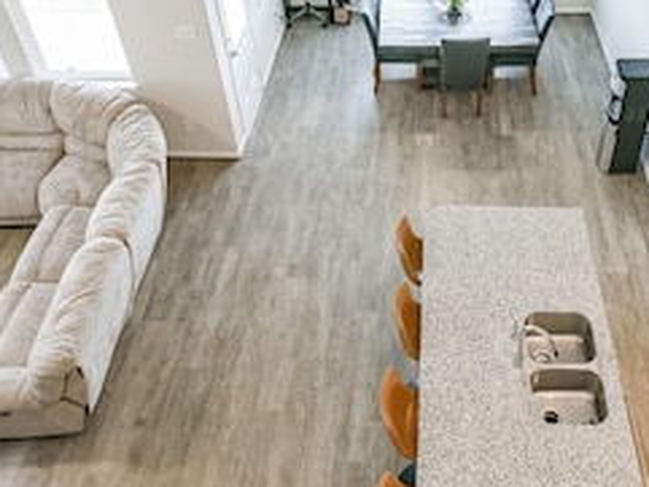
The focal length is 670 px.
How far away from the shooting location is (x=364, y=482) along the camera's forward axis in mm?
4153

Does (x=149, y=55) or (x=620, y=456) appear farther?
(x=149, y=55)

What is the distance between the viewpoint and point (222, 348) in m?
4.96

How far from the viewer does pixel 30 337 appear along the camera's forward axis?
4652 millimetres

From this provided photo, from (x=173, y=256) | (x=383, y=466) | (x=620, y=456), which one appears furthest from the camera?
(x=173, y=256)

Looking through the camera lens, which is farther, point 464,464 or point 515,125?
point 515,125

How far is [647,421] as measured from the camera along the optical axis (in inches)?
163

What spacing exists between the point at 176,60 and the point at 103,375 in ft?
8.72

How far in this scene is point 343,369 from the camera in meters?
4.72

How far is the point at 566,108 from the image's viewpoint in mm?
6528

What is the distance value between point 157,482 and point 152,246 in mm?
1861

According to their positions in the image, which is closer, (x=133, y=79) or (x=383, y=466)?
(x=383, y=466)

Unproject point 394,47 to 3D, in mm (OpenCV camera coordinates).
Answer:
(759, -2034, 6651)

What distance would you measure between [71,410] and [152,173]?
1.84 m

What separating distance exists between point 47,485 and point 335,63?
5.00 m

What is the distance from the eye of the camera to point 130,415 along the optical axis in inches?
185

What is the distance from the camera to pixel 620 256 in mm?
5066

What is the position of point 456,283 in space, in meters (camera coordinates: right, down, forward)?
(0.77, 0.21, 3.72)

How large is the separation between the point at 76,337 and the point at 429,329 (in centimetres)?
212

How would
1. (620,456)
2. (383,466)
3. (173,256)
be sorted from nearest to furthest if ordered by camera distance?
1. (620,456)
2. (383,466)
3. (173,256)

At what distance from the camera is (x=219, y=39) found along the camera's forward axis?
5766 millimetres

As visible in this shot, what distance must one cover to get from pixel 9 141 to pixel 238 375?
314 cm

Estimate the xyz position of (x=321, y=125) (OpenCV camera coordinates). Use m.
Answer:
(0.03, -1.22, 6.74)
